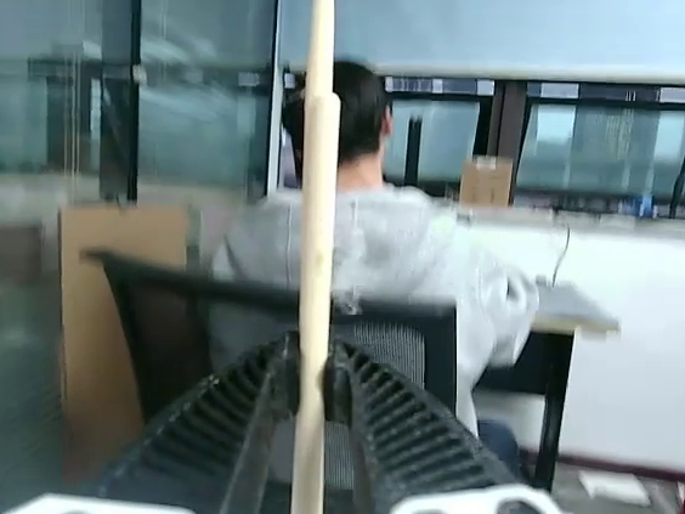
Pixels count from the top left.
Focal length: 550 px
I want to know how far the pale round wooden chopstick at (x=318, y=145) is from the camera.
0.13 m
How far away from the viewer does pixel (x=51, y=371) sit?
1.01 m
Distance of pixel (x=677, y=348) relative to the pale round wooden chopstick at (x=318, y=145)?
2.07 m
